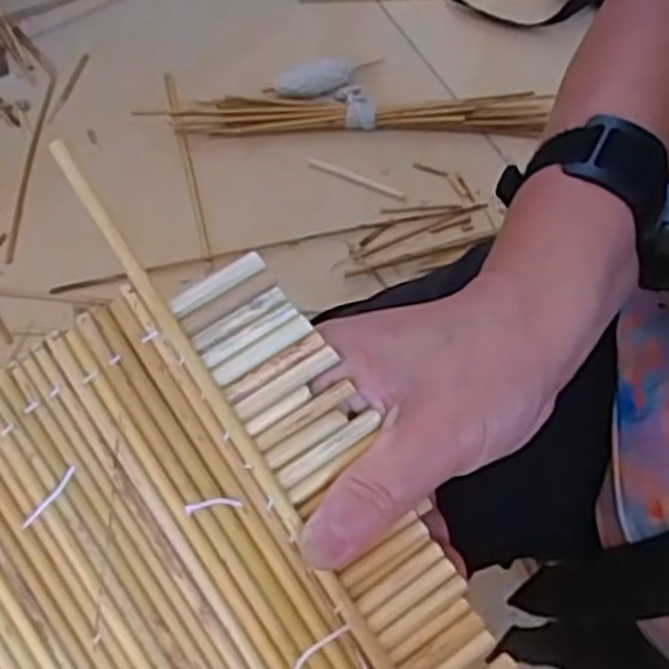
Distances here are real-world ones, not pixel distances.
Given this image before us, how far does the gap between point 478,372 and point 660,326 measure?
0.150 meters

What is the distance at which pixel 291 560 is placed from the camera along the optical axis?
26.5cm

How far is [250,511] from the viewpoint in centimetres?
26.2

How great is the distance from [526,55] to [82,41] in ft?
1.639

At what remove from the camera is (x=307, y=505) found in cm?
27.3

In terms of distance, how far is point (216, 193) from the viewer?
32.33 inches

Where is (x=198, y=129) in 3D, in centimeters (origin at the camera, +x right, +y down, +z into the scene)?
(-14.0, -21.4, 83.3)

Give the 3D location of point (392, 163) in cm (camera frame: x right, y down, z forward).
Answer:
(6.0, -18.2, 84.8)

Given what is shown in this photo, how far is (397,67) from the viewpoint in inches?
34.82

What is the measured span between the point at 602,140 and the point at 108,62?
0.717 meters

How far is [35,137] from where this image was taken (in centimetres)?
85.7

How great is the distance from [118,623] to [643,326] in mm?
253

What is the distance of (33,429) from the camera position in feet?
0.837

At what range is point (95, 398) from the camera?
0.257 meters

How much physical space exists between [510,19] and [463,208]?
10.23 inches

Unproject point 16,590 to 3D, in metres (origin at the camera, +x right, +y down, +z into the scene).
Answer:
(-0.090, 0.070, 0.254)

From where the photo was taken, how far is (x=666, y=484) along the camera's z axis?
1.172 ft
